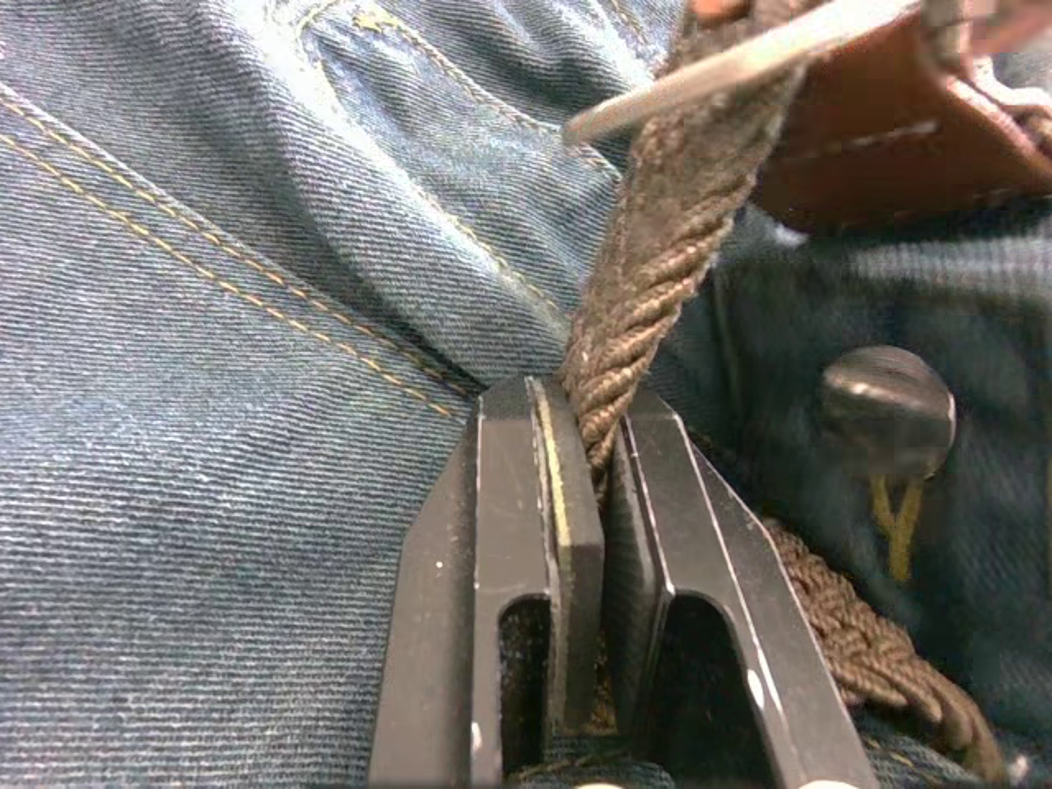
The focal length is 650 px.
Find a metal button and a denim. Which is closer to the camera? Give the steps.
Metal button: pixel (890, 411), depth ≈ 8.1 cm
Denim: pixel (298, 222), depth ≈ 11.2 cm
Comparison: 8.1 < 11.2
Answer: metal button
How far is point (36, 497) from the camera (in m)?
0.083
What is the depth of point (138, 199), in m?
0.109
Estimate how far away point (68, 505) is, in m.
0.084
